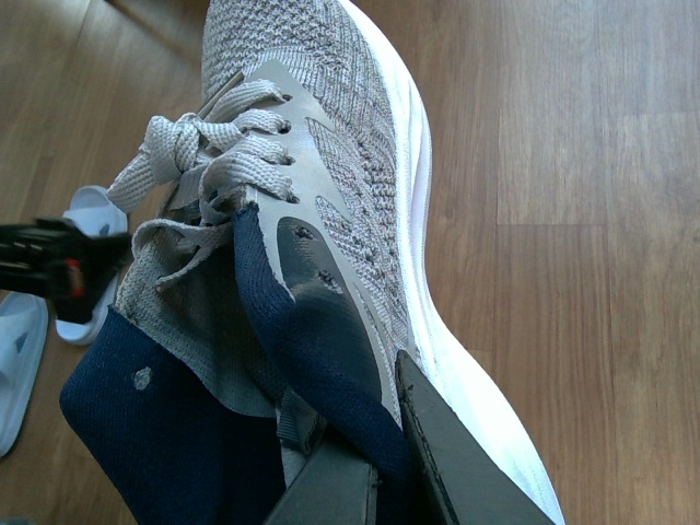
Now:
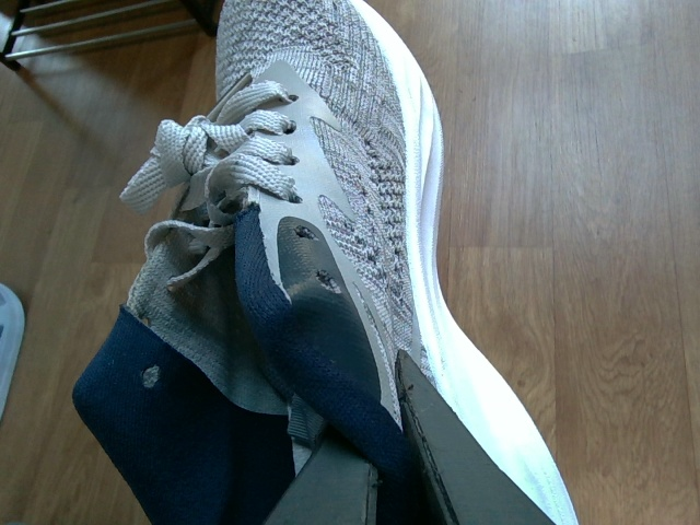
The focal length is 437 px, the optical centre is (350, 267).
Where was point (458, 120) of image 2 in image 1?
[440, 123]
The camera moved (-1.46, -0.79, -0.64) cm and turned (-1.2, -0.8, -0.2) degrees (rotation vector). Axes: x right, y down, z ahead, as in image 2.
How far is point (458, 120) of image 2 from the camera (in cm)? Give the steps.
In image 1: (440, 123)
Lens distortion: small
Corrected for the turn = (440, 123) rotated by (1.2, 0.8, 0.2) degrees = (448, 113)
Parallax in x = 448 - 458 = -10 px
Pixels from centre = 448 - 350 = 98 px
Depth = (focal length * move right - pixels from centre * move ahead) / parallax = (437 * (-1.46) - 98 * (-0.64)) / (-10) = (-638.02 - (-62.72)) / (-10) = -575.3 / (-10) = 57.5 cm
